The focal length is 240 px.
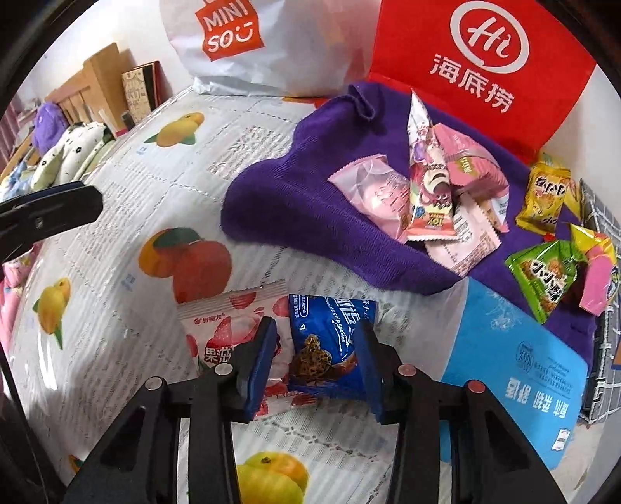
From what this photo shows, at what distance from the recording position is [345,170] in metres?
0.164

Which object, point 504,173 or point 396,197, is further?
point 504,173

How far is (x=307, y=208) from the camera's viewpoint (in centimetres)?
13.4

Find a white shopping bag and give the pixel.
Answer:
(272, 47)

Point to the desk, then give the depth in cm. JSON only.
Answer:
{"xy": [117, 217], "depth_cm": 16.5}

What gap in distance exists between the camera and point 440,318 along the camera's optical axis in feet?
0.353

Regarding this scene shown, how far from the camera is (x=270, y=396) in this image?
4.37 inches

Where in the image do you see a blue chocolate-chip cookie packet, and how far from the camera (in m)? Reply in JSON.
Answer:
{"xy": [330, 340], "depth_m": 0.117}

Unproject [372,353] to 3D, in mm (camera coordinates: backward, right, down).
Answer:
(-88, 23, 35)

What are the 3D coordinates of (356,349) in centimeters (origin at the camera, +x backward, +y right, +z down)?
(-10.5, 1.9, 4.0)

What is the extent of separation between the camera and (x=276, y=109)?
0.754ft

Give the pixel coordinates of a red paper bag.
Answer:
(485,57)

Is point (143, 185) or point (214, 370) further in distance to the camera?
point (143, 185)

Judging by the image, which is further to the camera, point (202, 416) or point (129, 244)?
point (129, 244)

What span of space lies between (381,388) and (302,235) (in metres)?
0.103

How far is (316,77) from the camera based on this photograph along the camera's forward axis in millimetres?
218

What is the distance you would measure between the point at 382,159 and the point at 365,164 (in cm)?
1.8

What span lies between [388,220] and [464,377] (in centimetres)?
10.5

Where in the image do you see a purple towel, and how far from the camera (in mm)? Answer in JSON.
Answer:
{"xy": [294, 202], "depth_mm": 135}

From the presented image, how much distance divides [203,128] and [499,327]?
30.5 centimetres

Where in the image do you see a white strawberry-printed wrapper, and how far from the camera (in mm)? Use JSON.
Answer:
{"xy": [225, 330], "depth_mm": 123}

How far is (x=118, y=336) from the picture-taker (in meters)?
0.125

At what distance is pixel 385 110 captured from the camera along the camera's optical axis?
22.2 cm
